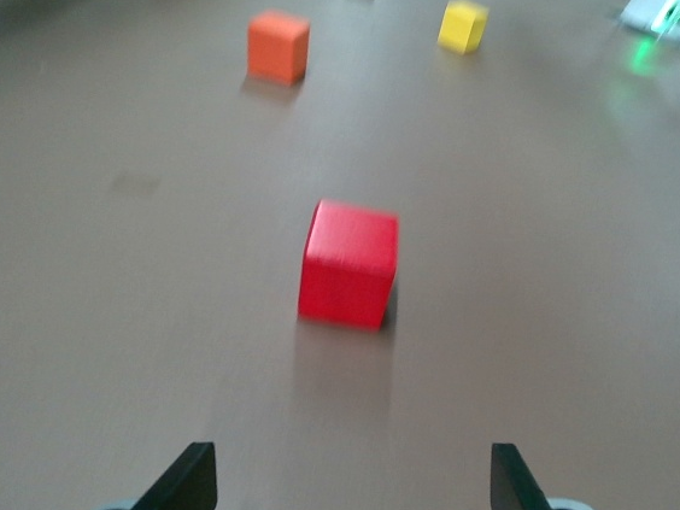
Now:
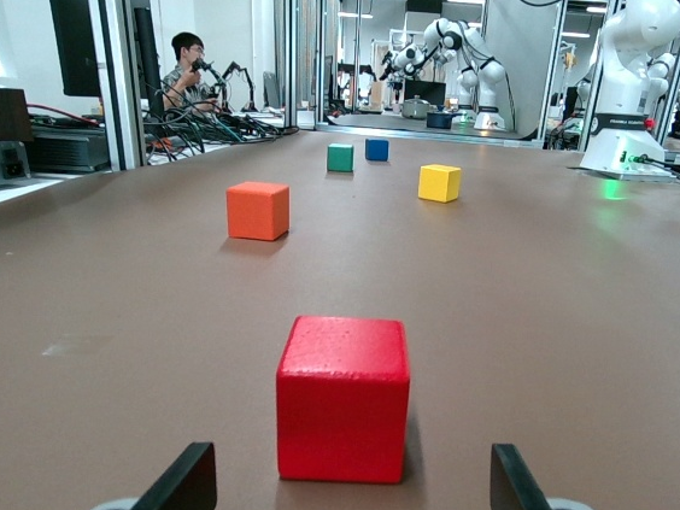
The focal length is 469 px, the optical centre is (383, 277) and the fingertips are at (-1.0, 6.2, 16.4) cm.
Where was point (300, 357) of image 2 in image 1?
[320, 244]
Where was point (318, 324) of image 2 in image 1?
[334, 214]
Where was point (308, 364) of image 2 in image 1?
[325, 252]
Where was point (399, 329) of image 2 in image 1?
[395, 225]
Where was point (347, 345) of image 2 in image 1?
[355, 236]
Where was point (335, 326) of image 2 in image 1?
[347, 216]
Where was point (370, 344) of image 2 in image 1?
[371, 237]
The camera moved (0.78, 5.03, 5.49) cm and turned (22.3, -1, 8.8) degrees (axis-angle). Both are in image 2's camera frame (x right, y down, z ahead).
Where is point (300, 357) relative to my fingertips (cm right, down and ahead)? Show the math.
Match in image 1: (320, 244)
Lens distortion: small
Corrected for the turn = (320, 244) rotated by (-22.3, 1, -8.8) degrees = (335, 441)
Disparity in y = 441 - 357 = 84 px
Pixels from centre = 441 - 277 = 164 px
Depth = (focal length * move down - pixels from centre * move ahead) / disparity = (469 * 5.03 - 164 * 5.49) / 84 = (2359.07 - 900.36) / 84 = 1458.71 / 84 = 17.4 cm
Right of the camera = (x - centre x) * depth / focal length = (300 - 383) * 17.4 / 469 = -3.1 cm
Down from the camera = (y - centre y) * depth / focal length = (357 - 277) * 17.4 / 469 = 3.0 cm
Offset = (right, down, depth) - fingertips = (-3.1, 3.0, 17.4) - (-1.0, 6.2, 16.4) = (-2.1, -3.2, 1.0) cm
Between the fingers? no
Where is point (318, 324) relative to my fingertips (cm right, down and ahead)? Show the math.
Match in image 1: (334, 214)
Lens distortion: small
Corrected for the turn = (334, 214) rotated by (-22.3, 1, -8.8) degrees = (346, 407)
Disparity in y = 407 - 324 = 83 px
Pixels from centre = 407 - 277 = 130 px
Depth = (focal length * move down - pixels from centre * move ahead) / disparity = (469 * 5.03 - 130 * 5.49) / 83 = (2359.07 - 713.7) / 83 = 1645.37 / 83 = 19.8 cm
Right of the camera = (x - centre x) * depth / focal length = (318 - 383) * 19.8 / 469 = -2.7 cm
Down from the camera = (y - centre y) * depth / focal length = (324 - 277) * 19.8 / 469 = 2.0 cm
Offset = (right, down, depth) - fingertips = (-2.7, 2.0, 19.8) - (-1.0, 6.2, 16.4) = (-1.7, -4.2, 3.4) cm
Between the fingers? no
